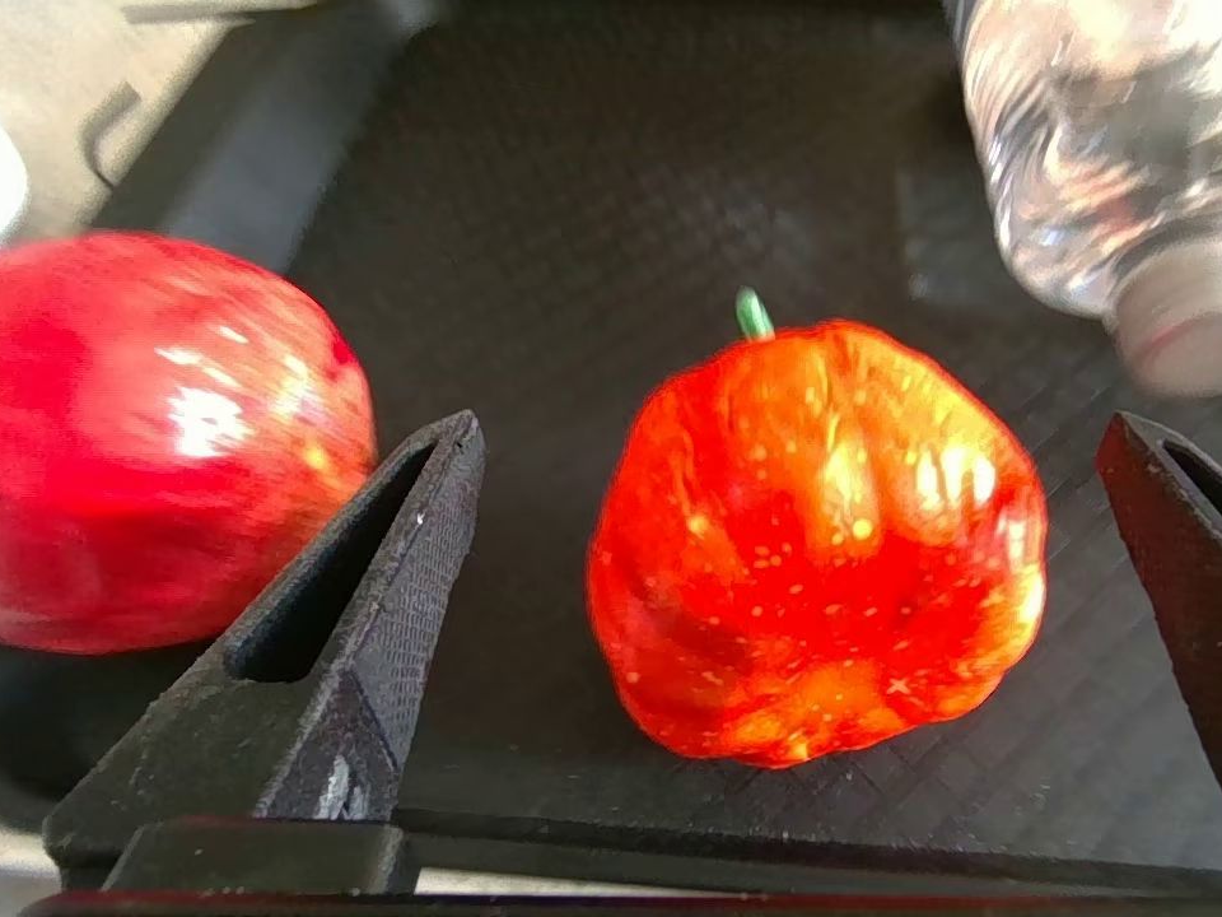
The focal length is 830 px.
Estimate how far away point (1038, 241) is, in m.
0.199
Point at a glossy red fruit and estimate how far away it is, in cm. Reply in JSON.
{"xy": [127, 440], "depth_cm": 13.9}
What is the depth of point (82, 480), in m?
0.137
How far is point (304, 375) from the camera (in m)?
0.159
